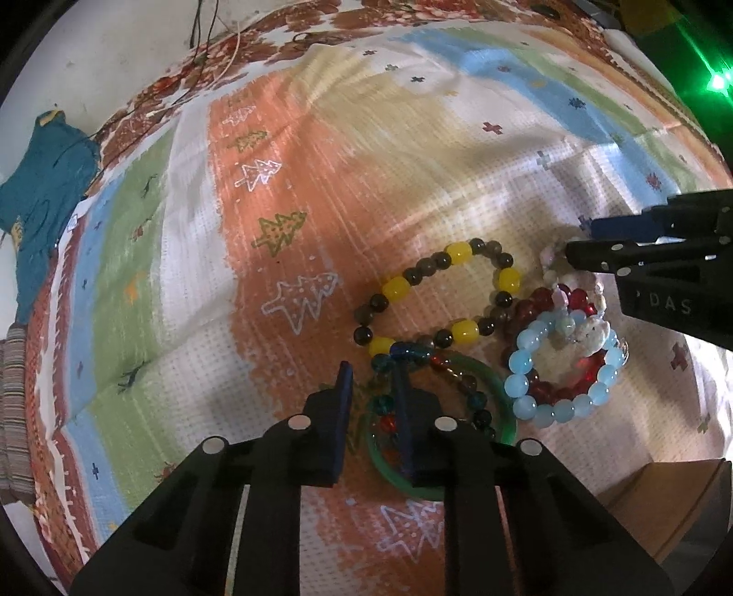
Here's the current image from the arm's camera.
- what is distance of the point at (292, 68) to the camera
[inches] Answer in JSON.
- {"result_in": 11.6}
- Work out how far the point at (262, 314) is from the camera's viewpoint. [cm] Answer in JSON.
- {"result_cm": 14.0}
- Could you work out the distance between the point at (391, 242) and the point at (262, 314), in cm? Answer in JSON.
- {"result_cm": 7.9}
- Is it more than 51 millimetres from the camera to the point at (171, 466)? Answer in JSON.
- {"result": true}
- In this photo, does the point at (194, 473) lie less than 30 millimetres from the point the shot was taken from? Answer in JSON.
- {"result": false}
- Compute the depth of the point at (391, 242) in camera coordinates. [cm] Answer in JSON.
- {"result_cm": 15.3}
